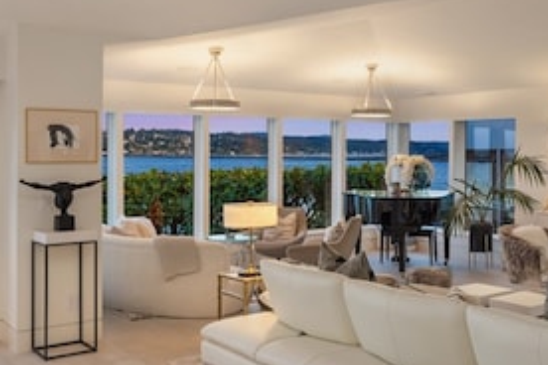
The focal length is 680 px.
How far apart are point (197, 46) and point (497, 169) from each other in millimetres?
5366

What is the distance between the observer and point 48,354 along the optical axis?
594cm

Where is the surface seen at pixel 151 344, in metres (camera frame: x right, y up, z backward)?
(-1.02, -1.40, -6.16)

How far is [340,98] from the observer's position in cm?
1148

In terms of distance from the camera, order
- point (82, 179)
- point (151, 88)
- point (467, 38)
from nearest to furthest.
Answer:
point (82, 179) < point (467, 38) < point (151, 88)

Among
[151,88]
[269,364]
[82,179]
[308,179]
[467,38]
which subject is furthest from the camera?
[308,179]

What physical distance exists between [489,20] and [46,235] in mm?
4876

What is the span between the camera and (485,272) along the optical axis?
9156 mm

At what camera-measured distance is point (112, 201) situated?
33.1 feet

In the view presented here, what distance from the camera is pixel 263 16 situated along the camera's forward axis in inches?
224

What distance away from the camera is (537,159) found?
30.5 ft

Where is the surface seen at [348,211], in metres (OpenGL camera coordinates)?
(1.25, -0.47, -11.19)

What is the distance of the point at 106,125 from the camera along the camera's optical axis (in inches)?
396

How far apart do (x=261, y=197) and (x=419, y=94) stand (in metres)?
3.12

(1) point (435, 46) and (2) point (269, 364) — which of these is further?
(1) point (435, 46)

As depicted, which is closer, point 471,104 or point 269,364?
point 269,364

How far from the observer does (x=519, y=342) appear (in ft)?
9.13

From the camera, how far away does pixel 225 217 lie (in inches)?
265

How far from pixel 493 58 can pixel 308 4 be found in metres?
3.97

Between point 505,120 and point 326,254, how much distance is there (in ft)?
22.1

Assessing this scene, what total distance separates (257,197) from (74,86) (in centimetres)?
529

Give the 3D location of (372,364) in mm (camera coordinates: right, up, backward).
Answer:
(554, -1017, -3765)

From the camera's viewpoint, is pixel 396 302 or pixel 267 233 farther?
pixel 267 233
